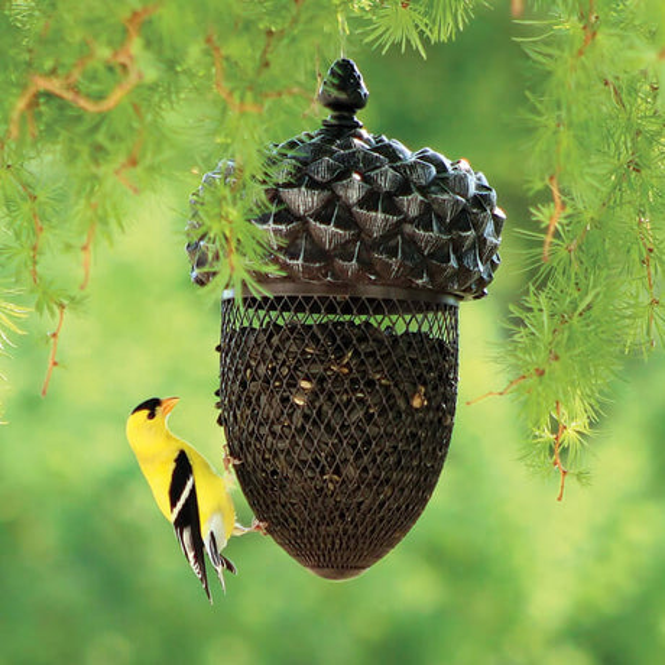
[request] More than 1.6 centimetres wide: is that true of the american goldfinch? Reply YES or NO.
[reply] YES.
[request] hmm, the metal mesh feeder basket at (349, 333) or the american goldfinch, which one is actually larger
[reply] It'd be the metal mesh feeder basket.
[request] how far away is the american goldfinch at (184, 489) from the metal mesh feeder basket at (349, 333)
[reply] Somewhere around 22.2 centimetres.
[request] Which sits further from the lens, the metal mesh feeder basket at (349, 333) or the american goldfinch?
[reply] That would be the american goldfinch.
